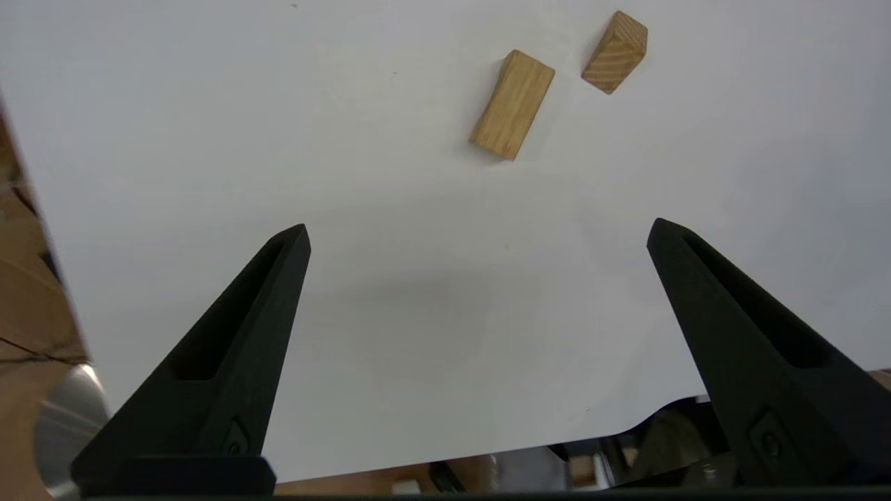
[request] From this photo, how wide is the thick light-wood block at <524, 78>? Reply in plain English.
[reply] About 1.1in.
[request] Please report the distance between the lens and the thick light-wood block at <524, 78>. Reply in plain English.
[reply] 10.6in, roughly.
[request] how long is the thick light-wood block at <524, 78> actually, not in the image
Reply in plain English.
[reply] It measures roughly 2.3in.
